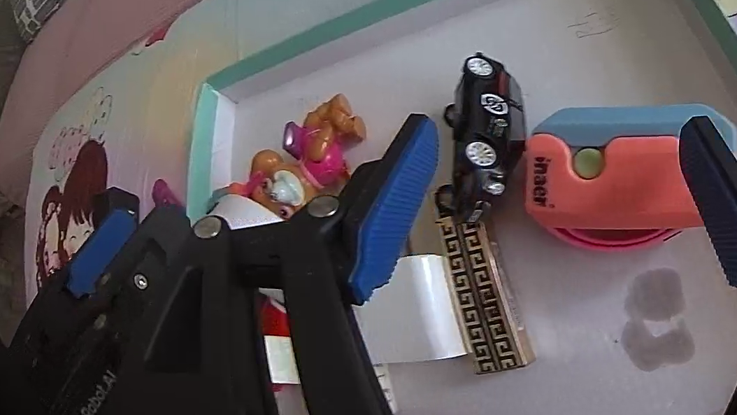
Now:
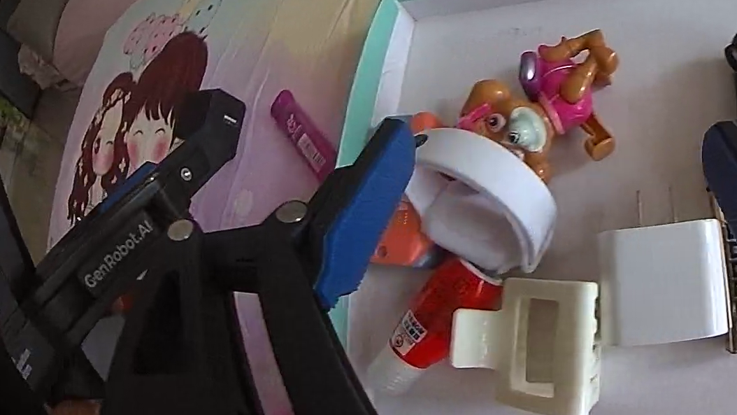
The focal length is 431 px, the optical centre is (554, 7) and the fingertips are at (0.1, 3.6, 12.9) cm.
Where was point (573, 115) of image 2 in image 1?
[323, 172]
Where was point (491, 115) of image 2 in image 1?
[264, 179]
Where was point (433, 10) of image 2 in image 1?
[245, 92]
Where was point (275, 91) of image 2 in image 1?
[153, 181]
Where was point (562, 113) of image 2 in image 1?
[313, 171]
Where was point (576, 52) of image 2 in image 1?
[324, 116]
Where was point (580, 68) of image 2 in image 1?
[322, 132]
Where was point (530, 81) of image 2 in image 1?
[290, 147]
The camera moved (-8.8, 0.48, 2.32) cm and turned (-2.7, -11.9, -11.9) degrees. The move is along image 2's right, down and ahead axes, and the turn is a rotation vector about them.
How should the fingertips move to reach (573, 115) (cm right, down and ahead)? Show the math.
Match in image 1: (323, 172)
Lens distortion: too large to triangulate
Depth by eye ≈ 16.4 cm
Right of the camera = (x - centre x) · depth / focal length = (573 - 554) · 16.4 / 431 = 0.7 cm
Down from the camera = (y - centre y) · depth / focal length = (115 - 7) · 16.4 / 431 = 4.1 cm
Offset = (right, down, depth) - fingertips = (0.7, 4.1, 16.4) - (0.1, 3.6, 12.9) = (0.6, 0.5, 3.5) cm
Would closing now pinch that exact spot? no
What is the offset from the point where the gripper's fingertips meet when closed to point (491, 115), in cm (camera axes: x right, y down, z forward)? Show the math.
Match in image 1: (264, 179)
Lens distortion: too large to triangulate
Depth by eye ≈ 15.9 cm
Right of the camera = (x - centre x) · depth / focal length = (491 - 554) · 15.9 / 431 = -2.3 cm
Down from the camera = (y - centre y) · depth / focal length = (115 - 7) · 15.9 / 431 = 4.0 cm
Offset = (right, down, depth) - fingertips = (-2.3, 4.0, 15.9) - (0.1, 3.6, 12.9) = (-2.4, 0.4, 3.0) cm
Would closing now pinch that exact spot? no
